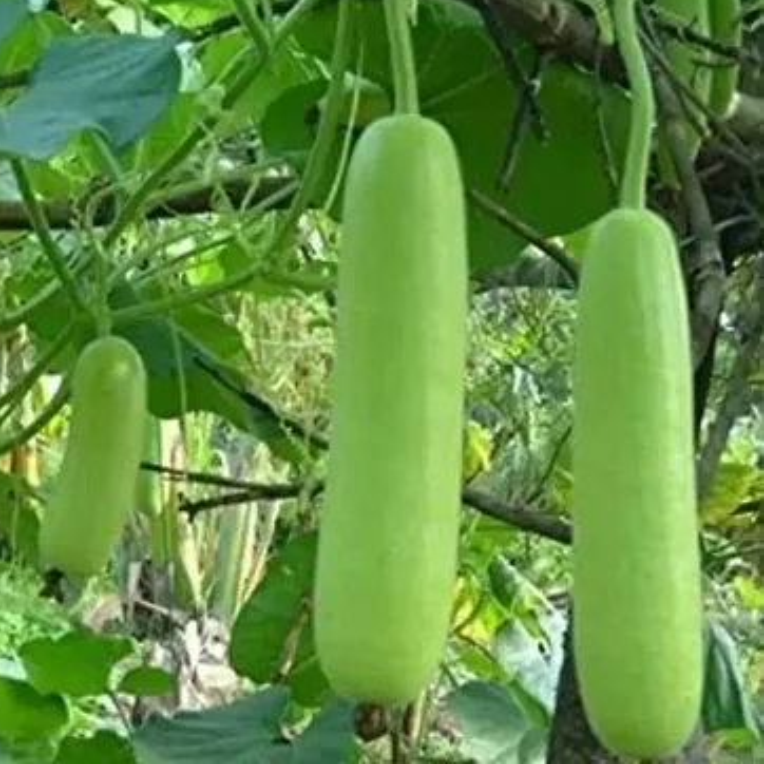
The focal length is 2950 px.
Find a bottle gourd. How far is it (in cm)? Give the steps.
Location: (395, 414)
Edges: (378, 701), (412, 115)
Size in pixels = sqrt((412 - 378)^2 + (701 - 115)^2) = 587 px
True size ≈ 38.0 cm
Distance from the camera = focal length * true size / size in pixels = 2950 * 38.0 / 587 = 191.0 cm
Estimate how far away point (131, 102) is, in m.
2.395
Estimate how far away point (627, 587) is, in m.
1.879
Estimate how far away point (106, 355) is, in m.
2.630
